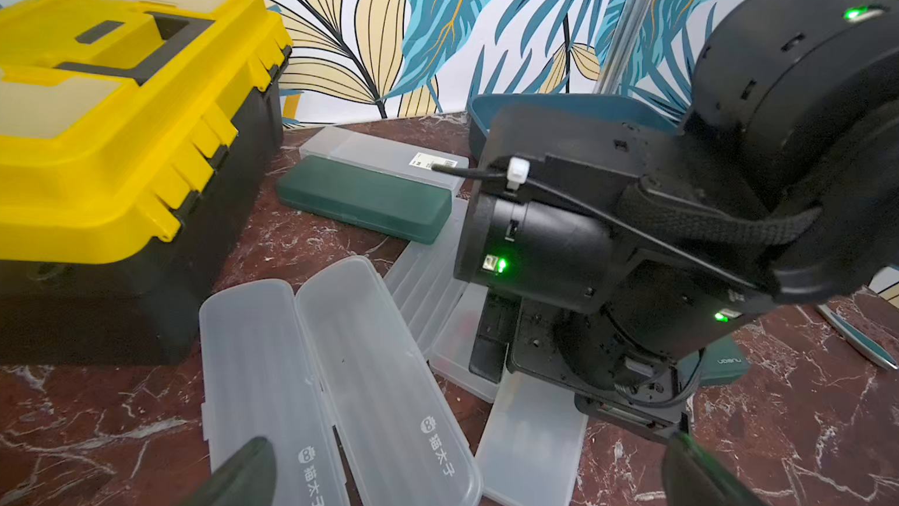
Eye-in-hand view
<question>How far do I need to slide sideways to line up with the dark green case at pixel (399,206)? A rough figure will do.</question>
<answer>left by 3 in</answer>
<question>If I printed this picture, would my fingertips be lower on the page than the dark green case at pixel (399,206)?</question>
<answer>yes</answer>
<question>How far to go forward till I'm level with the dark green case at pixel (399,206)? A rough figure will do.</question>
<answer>13 in</answer>
